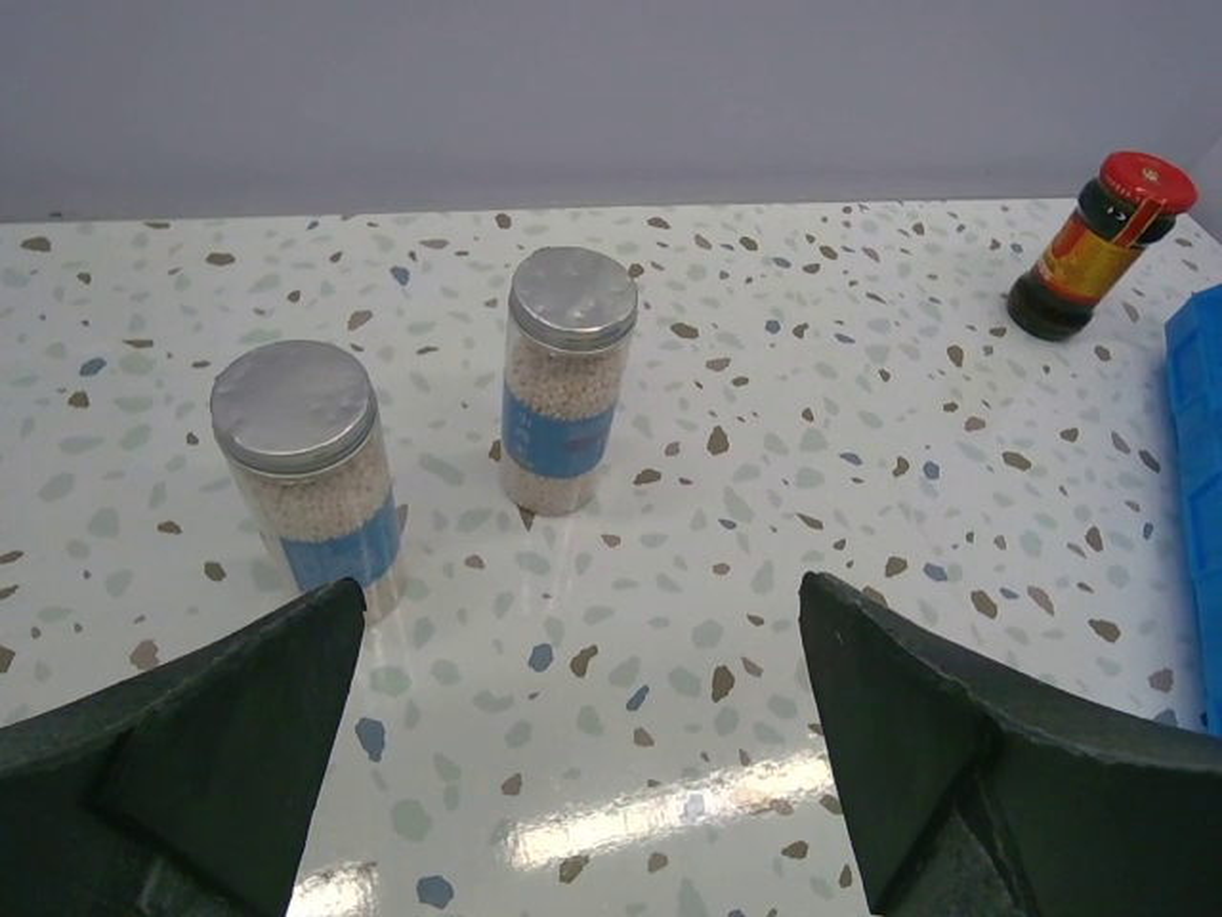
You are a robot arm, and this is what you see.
> Identify the one closer to the camera: the big blue divided bin at column 1194, row 333 or the silver-capped jar at column 569, row 295. Reply in plain English.
Of the big blue divided bin at column 1194, row 333 and the silver-capped jar at column 569, row 295, nearest the camera position is the silver-capped jar.
> gripper aperture needed for the silver-capped jar at column 569, row 295? (Unit: millimetres) A rough figure will do. Reply in plain English.
Width-wise, the silver-capped jar at column 569, row 295 comes in at 56 millimetres.
